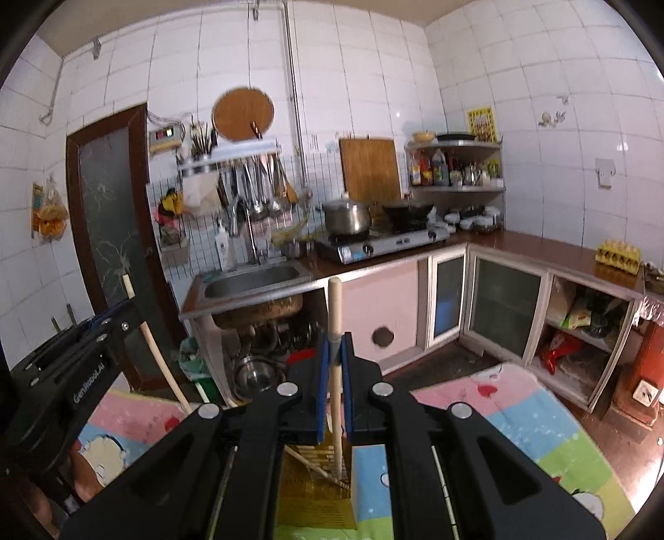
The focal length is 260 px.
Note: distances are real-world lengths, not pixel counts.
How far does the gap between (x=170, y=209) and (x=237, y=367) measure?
0.873 meters

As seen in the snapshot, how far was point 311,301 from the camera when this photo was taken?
1189mm

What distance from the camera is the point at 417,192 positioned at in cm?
178.2

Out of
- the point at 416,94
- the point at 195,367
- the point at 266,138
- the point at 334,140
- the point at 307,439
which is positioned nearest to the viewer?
the point at 307,439

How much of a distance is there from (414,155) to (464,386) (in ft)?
5.813

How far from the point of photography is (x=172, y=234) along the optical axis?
1.113 meters

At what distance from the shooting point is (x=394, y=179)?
5.654ft

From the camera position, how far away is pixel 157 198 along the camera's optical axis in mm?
1180

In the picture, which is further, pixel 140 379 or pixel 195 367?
pixel 140 379

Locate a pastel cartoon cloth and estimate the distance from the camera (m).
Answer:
[518,419], 0.277 m

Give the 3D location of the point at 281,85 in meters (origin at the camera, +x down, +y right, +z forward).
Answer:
(-1.180, -0.327, 1.273)

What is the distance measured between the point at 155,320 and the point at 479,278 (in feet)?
6.708

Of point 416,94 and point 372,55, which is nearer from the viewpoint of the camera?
point 372,55

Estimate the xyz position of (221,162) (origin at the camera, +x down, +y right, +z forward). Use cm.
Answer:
(-60.7, -61.3, 122.4)

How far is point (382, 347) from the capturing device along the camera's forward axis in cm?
140.3

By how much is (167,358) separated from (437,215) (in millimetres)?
2279

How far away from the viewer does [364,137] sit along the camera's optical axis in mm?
1582

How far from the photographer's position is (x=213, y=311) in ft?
2.961
